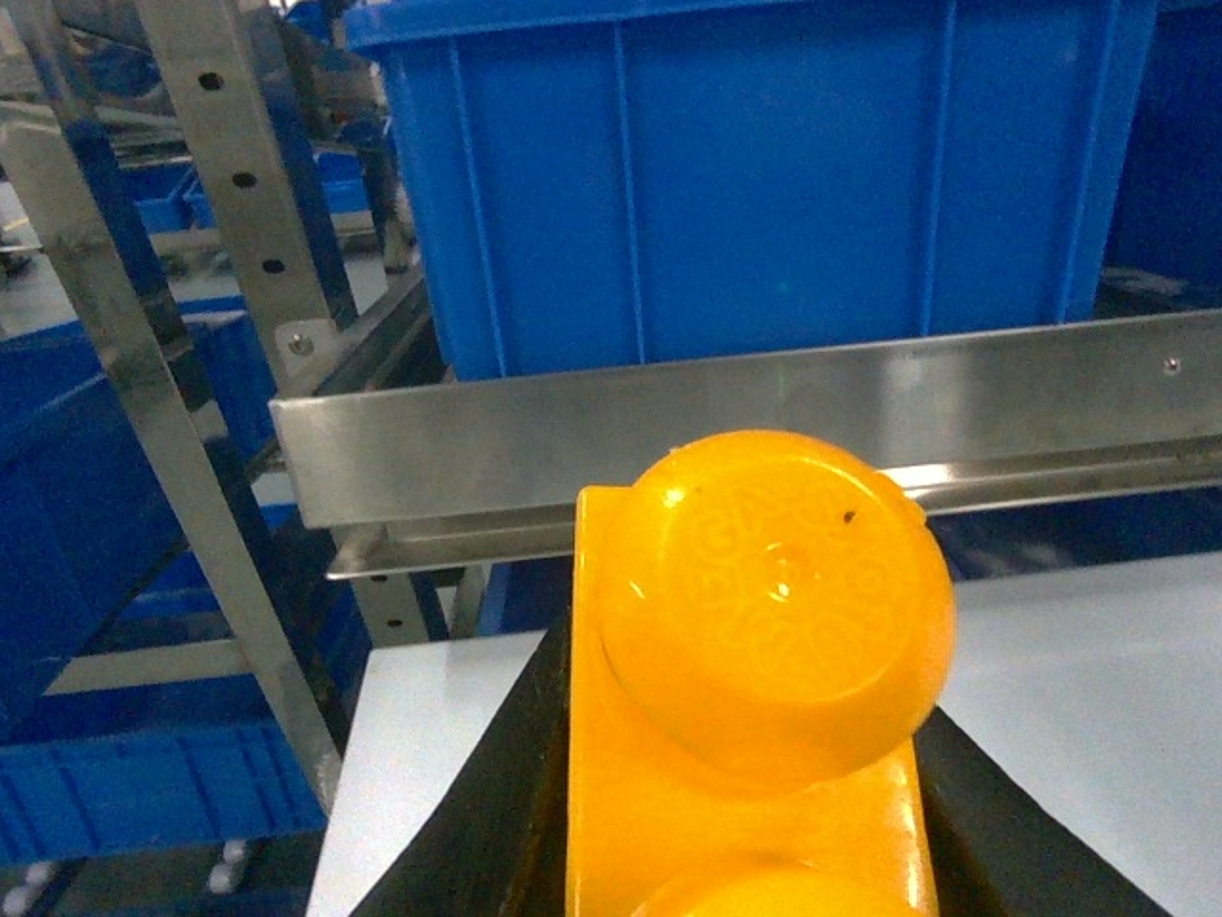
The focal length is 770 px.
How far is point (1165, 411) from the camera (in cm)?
38.5
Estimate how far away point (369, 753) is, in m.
0.415
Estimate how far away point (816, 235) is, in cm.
34.9
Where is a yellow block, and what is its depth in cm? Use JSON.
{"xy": [764, 631], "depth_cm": 6.2}
